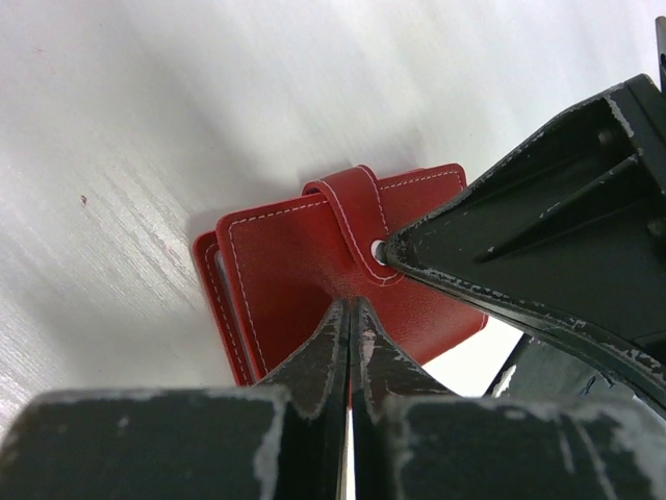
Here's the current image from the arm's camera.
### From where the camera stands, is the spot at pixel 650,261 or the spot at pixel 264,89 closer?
the spot at pixel 650,261

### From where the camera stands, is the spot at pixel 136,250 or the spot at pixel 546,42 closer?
the spot at pixel 136,250

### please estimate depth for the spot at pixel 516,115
22.7 centimetres

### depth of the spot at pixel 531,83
23.3 centimetres

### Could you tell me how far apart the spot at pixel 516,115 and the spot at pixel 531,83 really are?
2.3 centimetres

